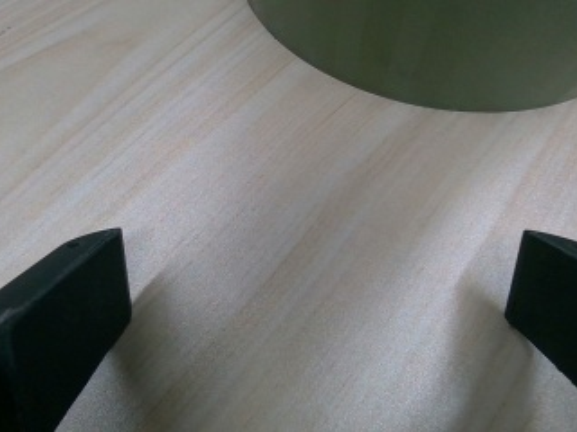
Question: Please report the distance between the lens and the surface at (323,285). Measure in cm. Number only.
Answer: 10.1

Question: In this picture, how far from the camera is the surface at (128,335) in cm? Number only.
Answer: 9.4

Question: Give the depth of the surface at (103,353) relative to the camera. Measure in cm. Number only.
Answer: 7.5

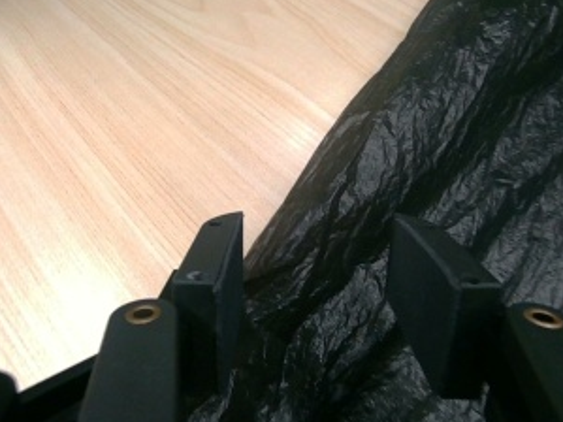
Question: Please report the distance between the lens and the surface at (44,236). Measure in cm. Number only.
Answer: 15.1

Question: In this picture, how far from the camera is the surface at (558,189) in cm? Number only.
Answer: 14.3

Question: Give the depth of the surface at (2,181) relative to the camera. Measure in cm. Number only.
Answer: 16.4

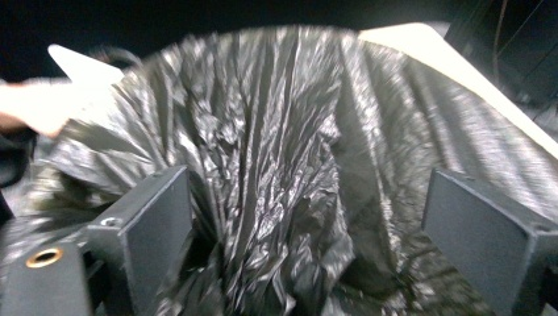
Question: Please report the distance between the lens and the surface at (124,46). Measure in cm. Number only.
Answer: 106.3

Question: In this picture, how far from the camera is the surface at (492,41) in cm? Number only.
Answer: 134.7

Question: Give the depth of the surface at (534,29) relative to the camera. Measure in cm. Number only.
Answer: 120.7

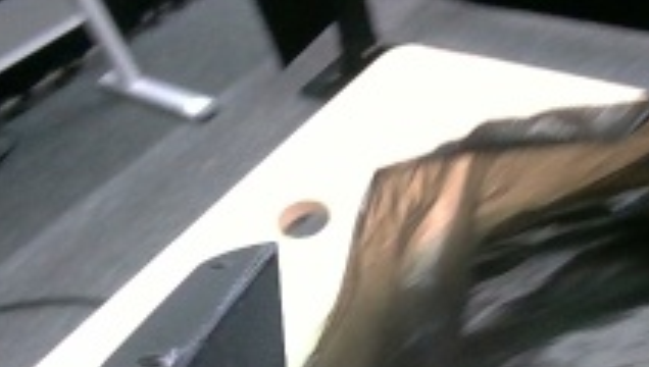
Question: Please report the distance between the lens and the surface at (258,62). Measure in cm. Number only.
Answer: 218.5

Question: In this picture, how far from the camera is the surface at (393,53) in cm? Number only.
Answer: 70.8

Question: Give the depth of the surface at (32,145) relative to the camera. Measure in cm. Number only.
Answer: 215.7

